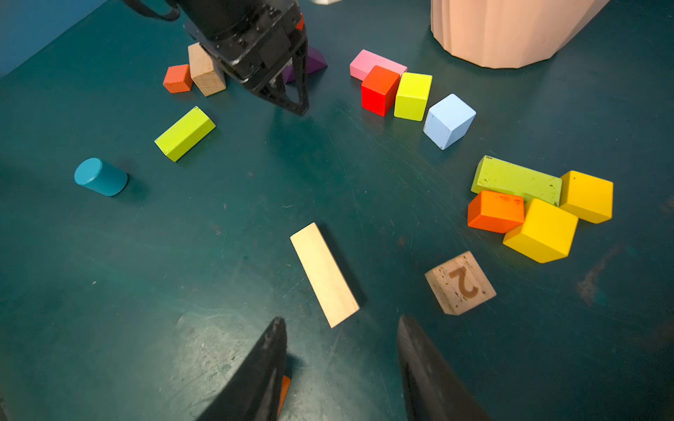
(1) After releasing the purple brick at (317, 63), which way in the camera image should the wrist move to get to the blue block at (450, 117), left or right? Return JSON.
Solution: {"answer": "right"}
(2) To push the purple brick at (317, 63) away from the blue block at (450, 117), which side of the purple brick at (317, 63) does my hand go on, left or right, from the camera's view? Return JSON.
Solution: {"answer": "right"}
